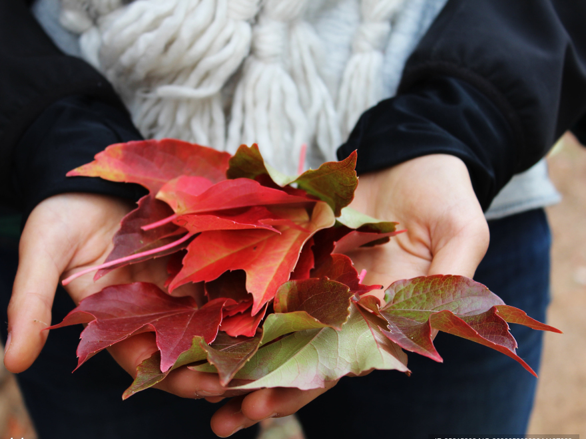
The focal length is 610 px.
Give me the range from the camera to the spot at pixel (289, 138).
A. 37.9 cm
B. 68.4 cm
A. 37.9 cm
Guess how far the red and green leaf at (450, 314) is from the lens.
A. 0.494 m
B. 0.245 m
B. 0.245 m
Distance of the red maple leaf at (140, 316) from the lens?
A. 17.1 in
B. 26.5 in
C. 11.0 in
C. 11.0 in
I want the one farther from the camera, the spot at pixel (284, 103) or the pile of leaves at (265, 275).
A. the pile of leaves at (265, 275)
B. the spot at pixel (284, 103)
B. the spot at pixel (284, 103)
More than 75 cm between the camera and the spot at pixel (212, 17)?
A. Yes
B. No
B. No
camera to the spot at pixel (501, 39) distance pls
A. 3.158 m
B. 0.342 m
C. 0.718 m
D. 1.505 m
B. 0.342 m
